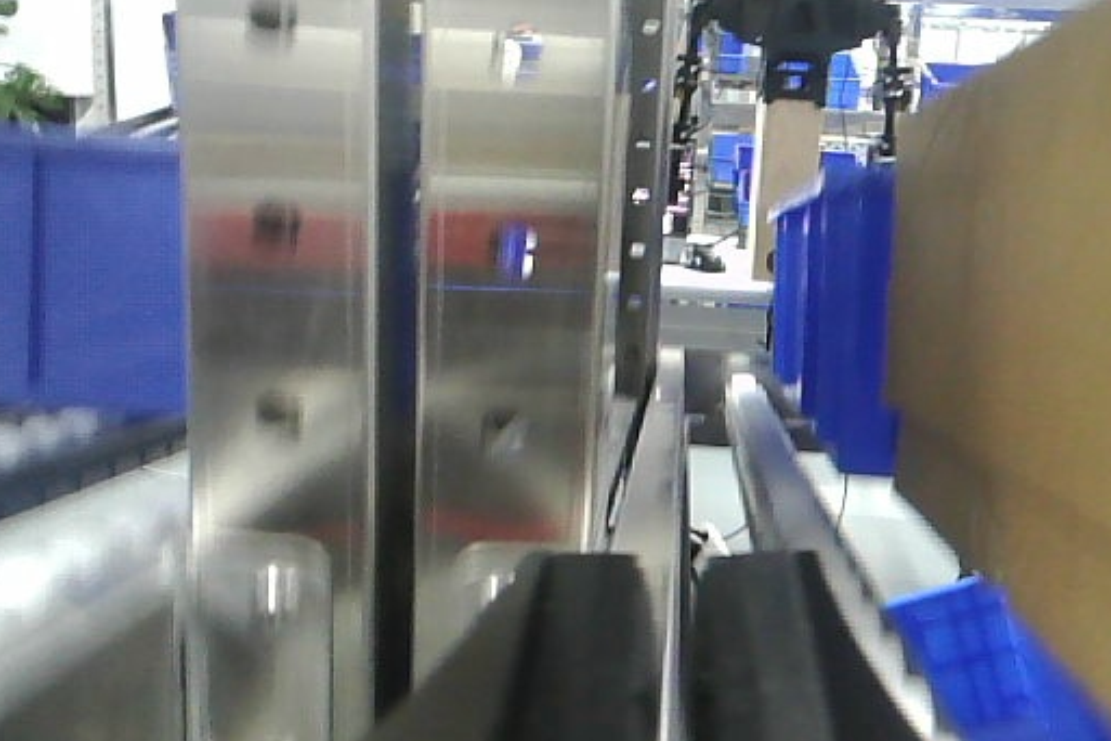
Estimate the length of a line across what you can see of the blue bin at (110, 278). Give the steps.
Actual size ≈ 17.3 cm
Opposite edges: (110, 141), (110, 408)
Apparent size = 408 − 141 = 267 px
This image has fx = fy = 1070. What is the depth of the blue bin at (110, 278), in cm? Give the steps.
Depth = focal length × actual size ÷ apparent size = 1070 × 17.3 ÷ 267 = 69.3 cm
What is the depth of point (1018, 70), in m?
0.383
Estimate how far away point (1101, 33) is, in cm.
30.9
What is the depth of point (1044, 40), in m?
0.356
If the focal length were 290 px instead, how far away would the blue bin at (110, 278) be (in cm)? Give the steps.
Depth = focal length × actual size ÷ apparent size = 290 × 17.3 ÷ 267 = 18.8 cm
